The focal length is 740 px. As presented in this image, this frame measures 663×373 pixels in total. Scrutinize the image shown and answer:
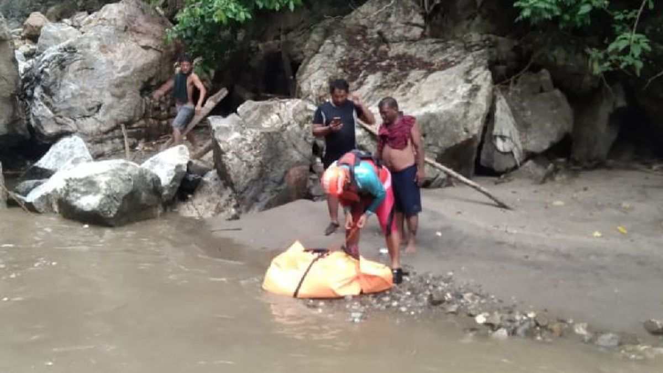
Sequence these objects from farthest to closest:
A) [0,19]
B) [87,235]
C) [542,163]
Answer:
1. [0,19]
2. [542,163]
3. [87,235]

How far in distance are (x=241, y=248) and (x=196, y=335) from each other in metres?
2.32

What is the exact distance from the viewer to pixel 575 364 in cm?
453

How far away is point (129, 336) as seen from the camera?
500 centimetres

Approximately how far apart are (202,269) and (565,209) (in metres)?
3.69

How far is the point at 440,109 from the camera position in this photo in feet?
28.2

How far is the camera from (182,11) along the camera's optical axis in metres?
11.5

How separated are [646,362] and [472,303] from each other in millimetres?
1345

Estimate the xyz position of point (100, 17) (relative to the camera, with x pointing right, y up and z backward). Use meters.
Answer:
(-3.86, 2.82, -12.32)

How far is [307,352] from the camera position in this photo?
15.6 ft

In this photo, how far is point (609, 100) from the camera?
9.41 metres

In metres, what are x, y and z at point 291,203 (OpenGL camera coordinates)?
(-0.44, -0.19, -8.27)

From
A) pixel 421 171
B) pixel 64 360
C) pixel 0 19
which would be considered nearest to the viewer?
pixel 64 360

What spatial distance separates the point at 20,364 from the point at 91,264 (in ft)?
7.59

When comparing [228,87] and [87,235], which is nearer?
[87,235]

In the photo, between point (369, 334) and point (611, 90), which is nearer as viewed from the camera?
point (369, 334)

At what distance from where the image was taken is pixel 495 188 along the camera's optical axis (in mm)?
8477

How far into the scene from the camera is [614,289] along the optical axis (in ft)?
17.9

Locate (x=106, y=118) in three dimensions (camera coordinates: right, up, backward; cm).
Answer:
(-356, 107, -1165)

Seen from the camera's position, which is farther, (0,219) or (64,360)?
(0,219)

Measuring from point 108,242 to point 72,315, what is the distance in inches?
89.5

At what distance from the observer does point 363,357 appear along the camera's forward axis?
4.64 metres

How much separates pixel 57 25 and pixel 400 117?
904cm
